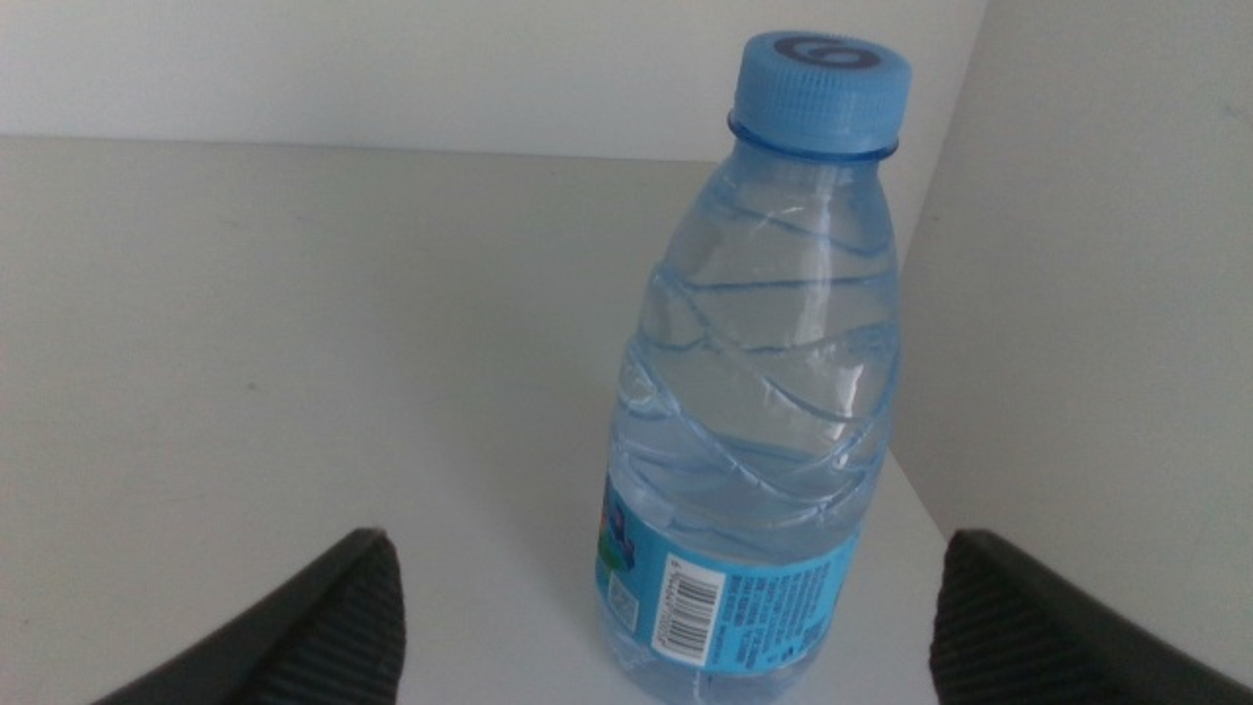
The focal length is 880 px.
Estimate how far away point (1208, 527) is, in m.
0.35
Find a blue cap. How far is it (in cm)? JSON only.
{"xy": [825, 81], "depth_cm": 15.0}
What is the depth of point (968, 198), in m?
0.52
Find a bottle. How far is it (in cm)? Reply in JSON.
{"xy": [750, 431], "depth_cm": 18.0}
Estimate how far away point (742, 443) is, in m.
0.18
